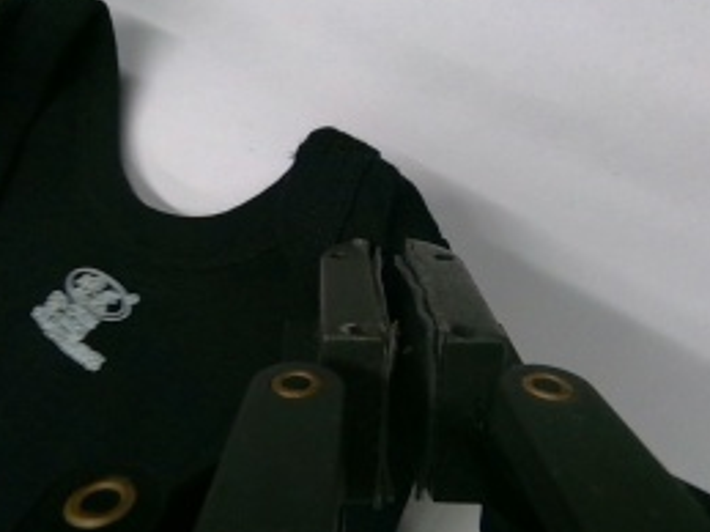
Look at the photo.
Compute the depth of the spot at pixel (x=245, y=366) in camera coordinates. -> About 14.4 centimeters.
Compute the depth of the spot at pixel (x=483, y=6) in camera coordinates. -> About 18.6 centimeters.
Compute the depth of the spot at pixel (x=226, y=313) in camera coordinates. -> About 15.6 centimeters.
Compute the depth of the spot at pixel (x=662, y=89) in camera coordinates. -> About 16.3 centimeters.
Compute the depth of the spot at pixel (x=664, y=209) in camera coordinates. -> About 15.0 centimeters.
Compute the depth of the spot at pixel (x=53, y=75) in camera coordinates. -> About 20.0 centimeters.
